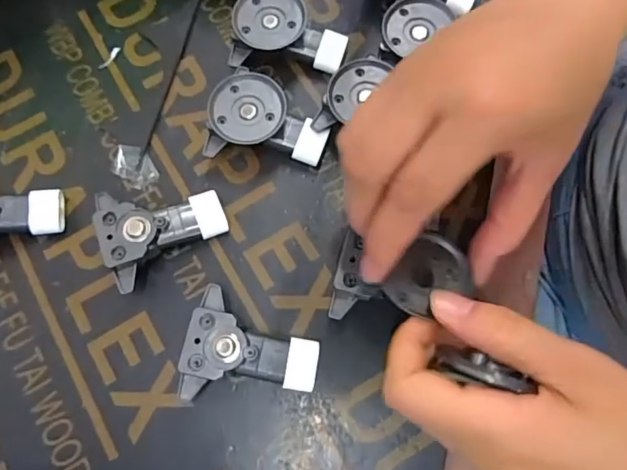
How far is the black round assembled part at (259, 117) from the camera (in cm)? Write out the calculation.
Edges: (208, 127), (329, 128)
Actual size ≈ 7.0 cm
Size in the image = √((329 - 208)² + (128 - 127)²) = 121 px
Focal length ≈ 510 px
Depth = focal length × actual size / size in the image = 510 × 7.0 / 121 = 29.5 cm
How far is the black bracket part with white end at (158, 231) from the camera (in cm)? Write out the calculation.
Edges: (94, 229), (229, 229)
Actual size ≈ 7.4 cm
Size in the image = 229 - 94 = 135 px
Depth = focal length × actual size / size in the image = 510 × 7.4 / 135 = 28.0 cm
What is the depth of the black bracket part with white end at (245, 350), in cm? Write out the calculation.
Edges: (183, 344), (319, 344)
Actual size ≈ 7.0 cm
Size in the image = 319 - 183 = 136 px
Depth = focal length × actual size / size in the image = 510 × 7.0 / 136 = 26.2 cm
